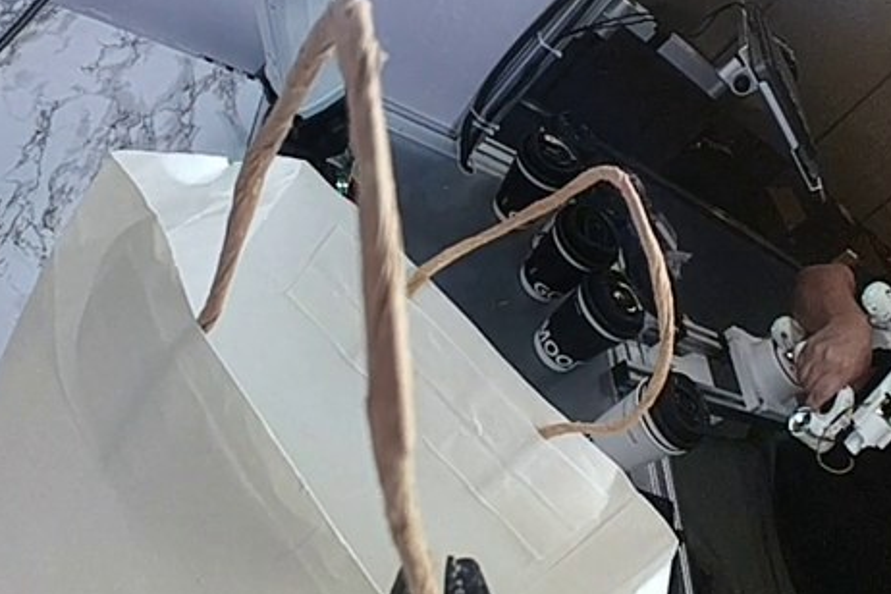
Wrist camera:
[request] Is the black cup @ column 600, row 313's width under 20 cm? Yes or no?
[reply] Yes.
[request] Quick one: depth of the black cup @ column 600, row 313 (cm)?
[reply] 68.5
